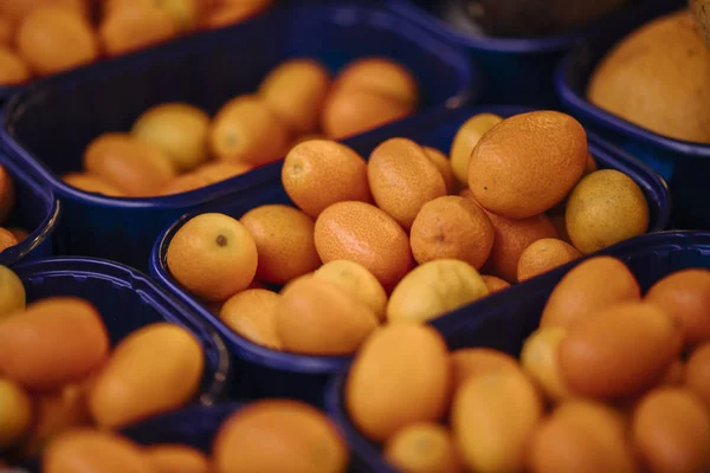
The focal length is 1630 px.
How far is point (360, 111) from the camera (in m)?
0.647
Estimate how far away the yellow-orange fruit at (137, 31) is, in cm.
66.7
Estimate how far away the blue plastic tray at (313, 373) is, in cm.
54.2
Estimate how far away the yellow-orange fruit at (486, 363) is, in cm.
46.9
